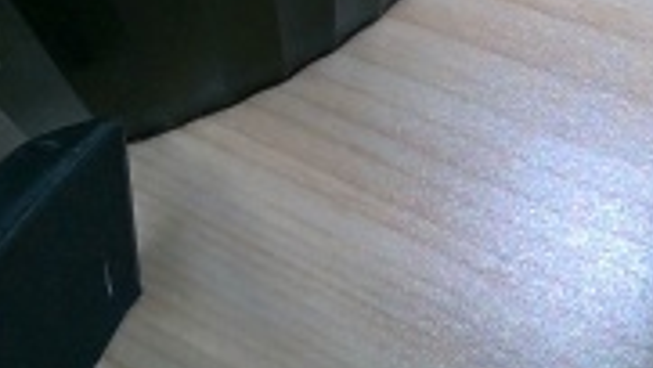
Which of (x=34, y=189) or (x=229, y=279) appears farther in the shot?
(x=229, y=279)

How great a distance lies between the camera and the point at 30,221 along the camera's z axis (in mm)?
67

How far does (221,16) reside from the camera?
91mm

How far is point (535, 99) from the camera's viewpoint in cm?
11.1

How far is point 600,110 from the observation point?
0.110 metres

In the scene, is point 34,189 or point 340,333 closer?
point 34,189

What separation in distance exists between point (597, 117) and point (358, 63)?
3.5cm

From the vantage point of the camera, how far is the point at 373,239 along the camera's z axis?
0.104 metres

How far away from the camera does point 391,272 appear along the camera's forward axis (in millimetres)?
103

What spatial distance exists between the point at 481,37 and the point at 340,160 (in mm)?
29

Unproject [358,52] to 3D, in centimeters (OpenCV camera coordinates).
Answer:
(0.5, -2.0, 11.6)

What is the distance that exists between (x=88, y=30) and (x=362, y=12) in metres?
0.042

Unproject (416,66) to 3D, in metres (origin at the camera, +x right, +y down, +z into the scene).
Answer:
(0.013, -0.017, 0.114)

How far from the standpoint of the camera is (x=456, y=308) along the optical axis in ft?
0.328

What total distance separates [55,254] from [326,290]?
0.129 ft

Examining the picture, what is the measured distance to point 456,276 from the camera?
102 millimetres

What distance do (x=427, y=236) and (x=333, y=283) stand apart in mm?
14

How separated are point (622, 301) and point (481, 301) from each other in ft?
0.059

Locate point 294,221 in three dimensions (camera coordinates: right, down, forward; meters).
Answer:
(-0.004, 0.005, 0.106)

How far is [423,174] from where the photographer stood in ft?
0.353
